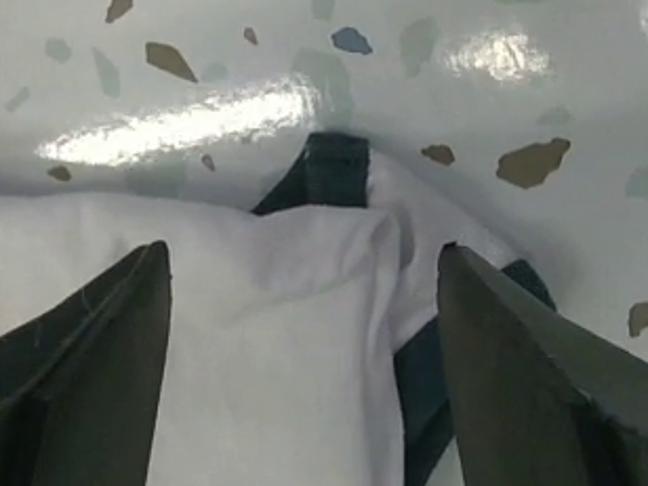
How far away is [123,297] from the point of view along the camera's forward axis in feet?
0.374

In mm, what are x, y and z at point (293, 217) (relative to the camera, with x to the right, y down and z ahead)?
(-8, -7, 219)

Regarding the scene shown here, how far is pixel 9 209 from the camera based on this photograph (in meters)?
0.252

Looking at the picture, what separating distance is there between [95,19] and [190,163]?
0.051 meters

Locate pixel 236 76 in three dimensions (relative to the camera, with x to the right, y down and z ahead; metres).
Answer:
(-0.025, -0.047, 0.229)

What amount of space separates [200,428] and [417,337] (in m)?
0.077

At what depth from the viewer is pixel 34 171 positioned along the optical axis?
10.04 inches

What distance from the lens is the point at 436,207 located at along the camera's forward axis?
8.69 inches

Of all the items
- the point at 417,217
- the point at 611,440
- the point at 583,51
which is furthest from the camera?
the point at 417,217

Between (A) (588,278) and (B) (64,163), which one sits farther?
(B) (64,163)

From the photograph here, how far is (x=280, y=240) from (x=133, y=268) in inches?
3.69

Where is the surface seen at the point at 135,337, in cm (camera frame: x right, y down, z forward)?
(-2.7, 1.4, 12.1)

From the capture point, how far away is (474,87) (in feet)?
0.694

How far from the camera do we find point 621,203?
20.8 cm

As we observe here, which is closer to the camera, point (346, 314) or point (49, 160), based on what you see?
point (346, 314)

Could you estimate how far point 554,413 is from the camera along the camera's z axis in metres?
0.085

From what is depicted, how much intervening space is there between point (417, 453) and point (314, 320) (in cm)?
4.6

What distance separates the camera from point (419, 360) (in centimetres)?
22.5

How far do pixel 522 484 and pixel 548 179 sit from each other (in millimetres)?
128

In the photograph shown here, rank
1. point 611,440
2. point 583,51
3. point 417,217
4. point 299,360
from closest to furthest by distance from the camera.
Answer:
point 611,440 → point 583,51 → point 417,217 → point 299,360

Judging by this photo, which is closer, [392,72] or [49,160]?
[392,72]

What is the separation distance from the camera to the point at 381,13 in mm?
214

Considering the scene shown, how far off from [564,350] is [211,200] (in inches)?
6.19
